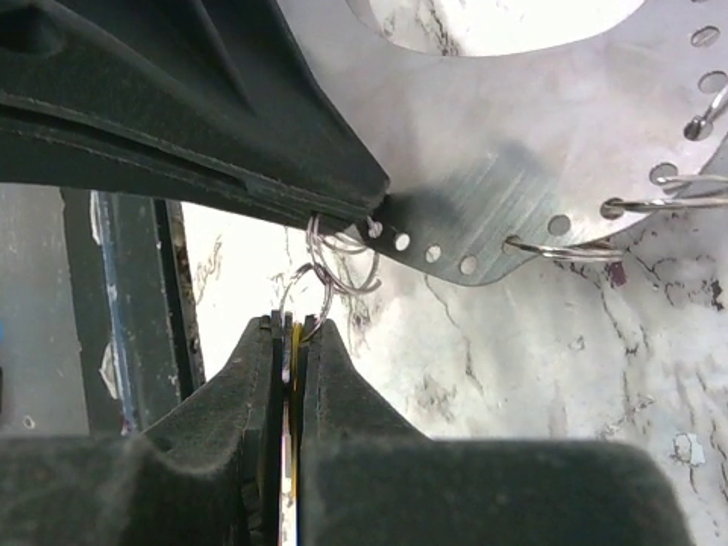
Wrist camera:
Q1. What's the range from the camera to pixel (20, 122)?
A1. 9 cm

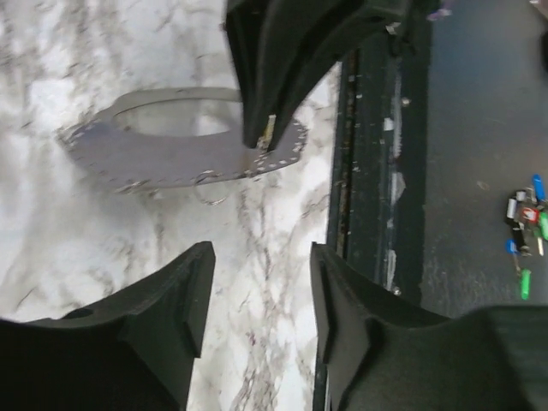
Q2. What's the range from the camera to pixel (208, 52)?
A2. 31 cm

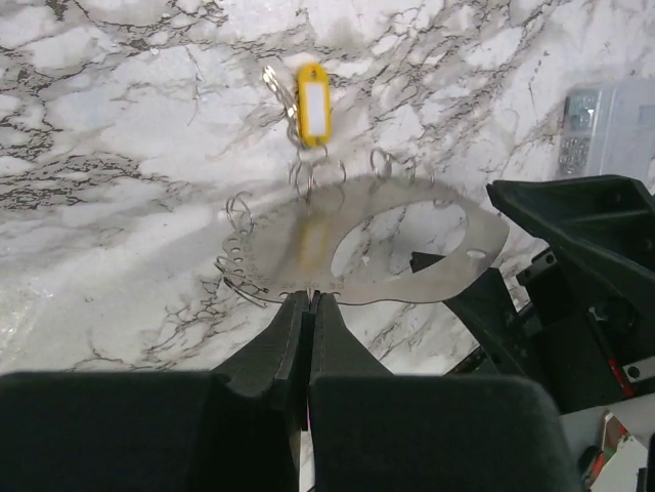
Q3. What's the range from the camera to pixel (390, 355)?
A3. 36 cm

